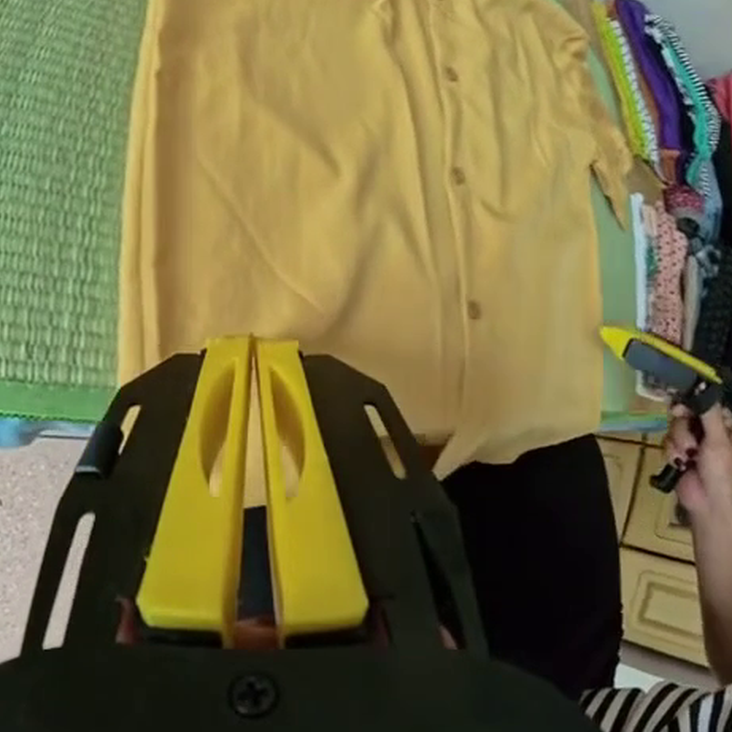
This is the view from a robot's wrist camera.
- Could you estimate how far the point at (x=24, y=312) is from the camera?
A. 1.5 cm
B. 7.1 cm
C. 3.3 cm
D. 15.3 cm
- D
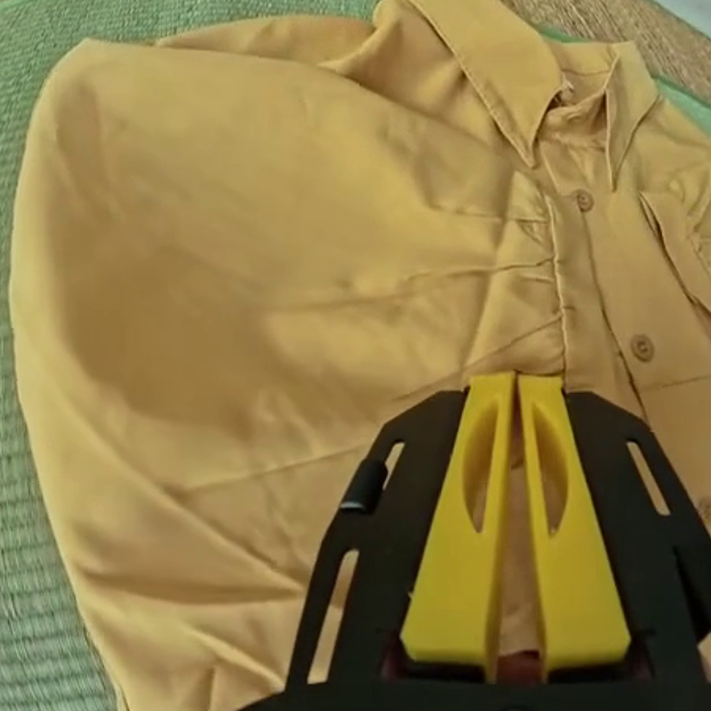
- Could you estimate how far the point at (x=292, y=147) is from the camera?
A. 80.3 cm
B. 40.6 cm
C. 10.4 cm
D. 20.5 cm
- D
